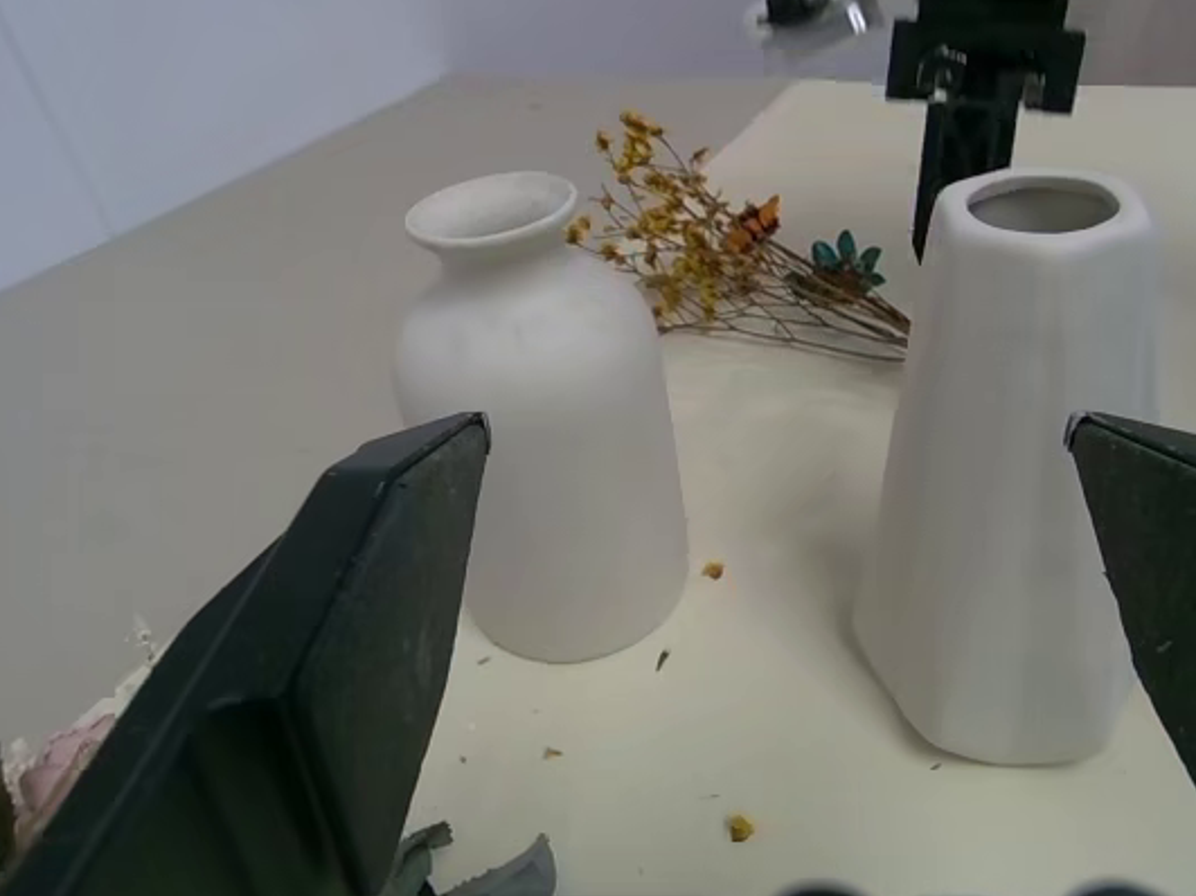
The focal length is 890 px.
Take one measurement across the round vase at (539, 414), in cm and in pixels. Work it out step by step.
Physical size ~ 14.5 cm
Endpoints: (480, 179), (600, 657)
Size in the image = sqrt((600 - 480)**2 + (657 - 179)**2) = 493 px
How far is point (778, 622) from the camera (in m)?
0.271
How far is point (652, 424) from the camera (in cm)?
24.8
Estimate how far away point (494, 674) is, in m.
0.269
